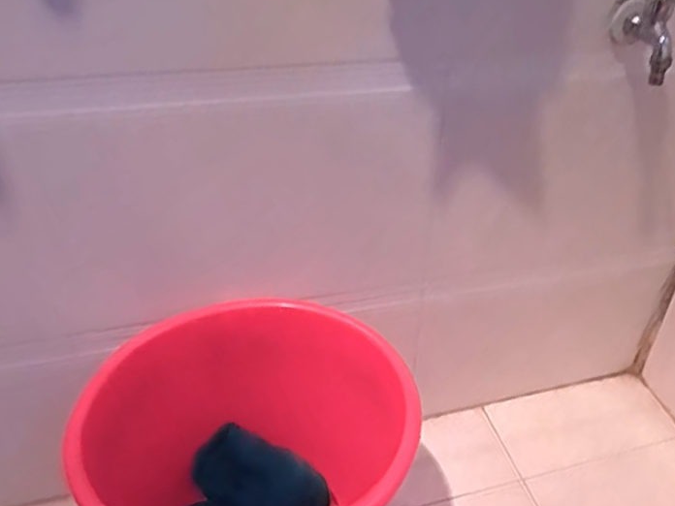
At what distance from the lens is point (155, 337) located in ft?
2.46

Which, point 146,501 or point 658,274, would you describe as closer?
point 146,501

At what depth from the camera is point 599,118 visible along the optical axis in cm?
80.1

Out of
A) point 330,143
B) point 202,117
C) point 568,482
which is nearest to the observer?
point 202,117

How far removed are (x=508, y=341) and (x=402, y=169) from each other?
37.7 cm

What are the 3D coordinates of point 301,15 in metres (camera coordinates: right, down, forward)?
(-0.034, -0.228, 0.634)

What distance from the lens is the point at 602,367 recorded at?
3.642 ft

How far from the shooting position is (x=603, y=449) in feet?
3.32

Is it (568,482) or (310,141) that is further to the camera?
(568,482)

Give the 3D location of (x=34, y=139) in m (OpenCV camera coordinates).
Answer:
(-0.299, -0.111, 0.658)

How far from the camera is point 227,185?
0.78m

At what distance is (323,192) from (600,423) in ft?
2.11

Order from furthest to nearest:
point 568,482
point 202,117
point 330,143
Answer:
point 568,482 → point 330,143 → point 202,117

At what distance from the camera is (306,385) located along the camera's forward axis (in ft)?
2.67

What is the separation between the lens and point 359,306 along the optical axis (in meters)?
0.89

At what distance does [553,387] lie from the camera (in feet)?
3.62

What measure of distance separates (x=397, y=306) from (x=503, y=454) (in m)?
0.33

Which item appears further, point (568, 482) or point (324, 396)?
point (568, 482)

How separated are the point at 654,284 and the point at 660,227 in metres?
0.12

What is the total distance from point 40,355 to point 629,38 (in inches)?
31.50

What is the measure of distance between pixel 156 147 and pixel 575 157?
1.711 ft

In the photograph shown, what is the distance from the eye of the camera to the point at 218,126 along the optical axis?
2.318ft

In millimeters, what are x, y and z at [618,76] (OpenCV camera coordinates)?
(343, -215, 772)
